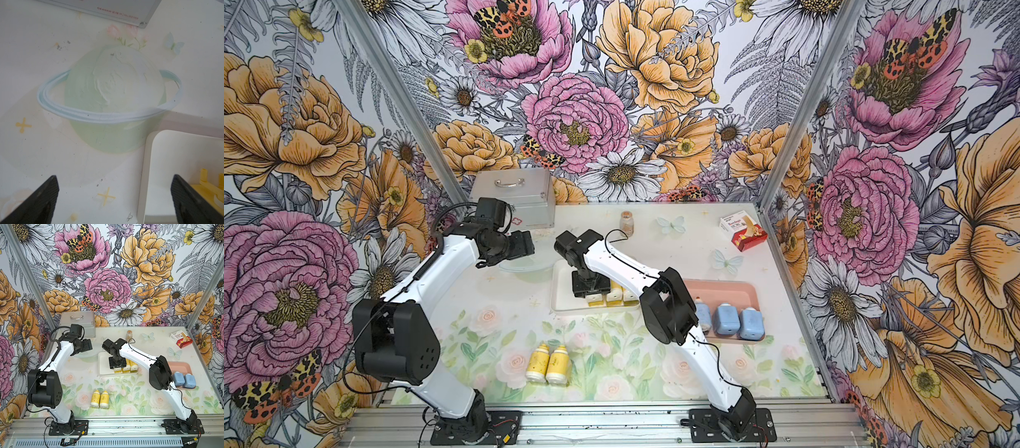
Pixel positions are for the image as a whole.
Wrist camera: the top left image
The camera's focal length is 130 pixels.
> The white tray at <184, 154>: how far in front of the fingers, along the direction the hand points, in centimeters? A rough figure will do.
13 centimeters.
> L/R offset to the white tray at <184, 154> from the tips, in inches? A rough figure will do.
Right 6 inches.
